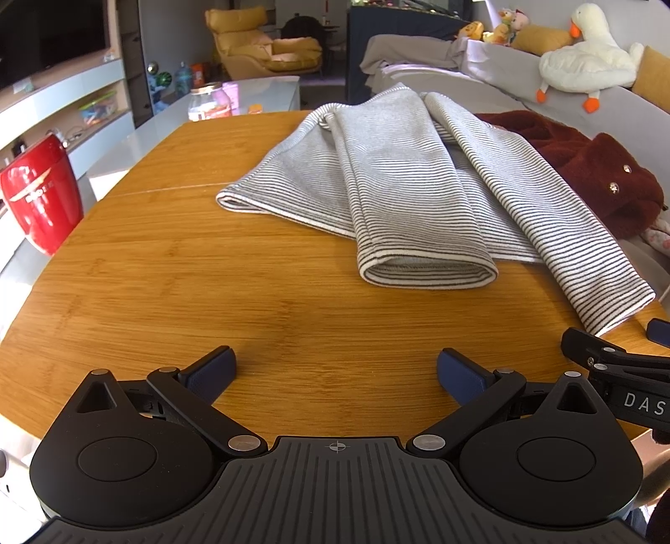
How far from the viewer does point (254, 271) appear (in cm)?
20.1

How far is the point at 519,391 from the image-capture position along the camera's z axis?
0.261ft

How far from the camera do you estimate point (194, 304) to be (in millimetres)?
180

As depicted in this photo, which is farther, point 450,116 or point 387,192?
point 450,116

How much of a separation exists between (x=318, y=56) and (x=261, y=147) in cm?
239.2

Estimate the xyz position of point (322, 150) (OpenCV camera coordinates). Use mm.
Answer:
(-15, -135, 320)

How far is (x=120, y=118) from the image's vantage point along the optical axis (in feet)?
6.28

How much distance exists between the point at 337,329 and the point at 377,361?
2.9cm

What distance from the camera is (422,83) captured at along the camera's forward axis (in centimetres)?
117.4

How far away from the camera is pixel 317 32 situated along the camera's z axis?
2843 mm

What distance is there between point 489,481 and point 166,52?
13.703 ft

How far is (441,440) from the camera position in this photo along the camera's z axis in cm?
6.2

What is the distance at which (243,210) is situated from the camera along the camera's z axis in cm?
25.1

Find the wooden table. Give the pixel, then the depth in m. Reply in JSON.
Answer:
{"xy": [176, 268], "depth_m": 0.203}

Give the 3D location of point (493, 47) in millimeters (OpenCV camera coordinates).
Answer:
(927, -1354, 1313)

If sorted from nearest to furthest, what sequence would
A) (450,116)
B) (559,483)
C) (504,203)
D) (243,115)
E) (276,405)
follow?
(559,483) → (276,405) → (504,203) → (450,116) → (243,115)

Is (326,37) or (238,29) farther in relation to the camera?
(326,37)

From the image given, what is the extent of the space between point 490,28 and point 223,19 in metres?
2.08
